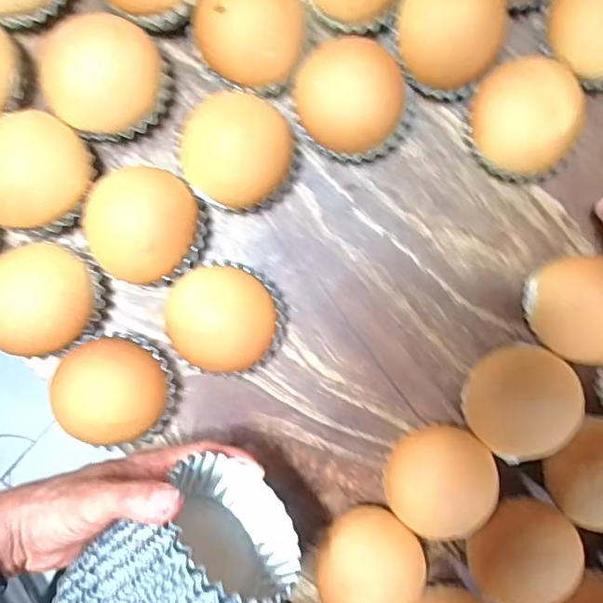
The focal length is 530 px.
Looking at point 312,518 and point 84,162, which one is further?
point 312,518

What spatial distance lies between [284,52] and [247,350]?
0.822 ft

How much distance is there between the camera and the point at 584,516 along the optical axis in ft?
1.46

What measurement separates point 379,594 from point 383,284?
0.26 metres

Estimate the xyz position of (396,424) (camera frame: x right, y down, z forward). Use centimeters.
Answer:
(8.7, 11.2, 48.4)

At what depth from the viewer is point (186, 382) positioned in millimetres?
485

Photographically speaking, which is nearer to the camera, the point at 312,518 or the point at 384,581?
the point at 384,581

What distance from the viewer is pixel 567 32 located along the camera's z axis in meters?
0.44

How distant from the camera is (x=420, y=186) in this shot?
485 mm

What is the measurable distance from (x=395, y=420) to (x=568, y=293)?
18.1 centimetres

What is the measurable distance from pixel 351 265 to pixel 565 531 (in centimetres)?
29.1

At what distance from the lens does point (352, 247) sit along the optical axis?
0.48 m

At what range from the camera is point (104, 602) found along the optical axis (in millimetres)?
306

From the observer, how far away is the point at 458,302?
1.598ft

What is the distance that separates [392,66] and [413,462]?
1.067 feet

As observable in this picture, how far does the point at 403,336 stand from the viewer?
0.48 metres

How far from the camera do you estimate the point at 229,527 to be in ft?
1.19

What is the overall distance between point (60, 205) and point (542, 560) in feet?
1.63

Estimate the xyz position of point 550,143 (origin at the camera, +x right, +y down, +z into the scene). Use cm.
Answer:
(20.3, -12.9, 43.5)

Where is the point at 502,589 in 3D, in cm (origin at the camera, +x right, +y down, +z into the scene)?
(16.7, 24.0, 44.3)
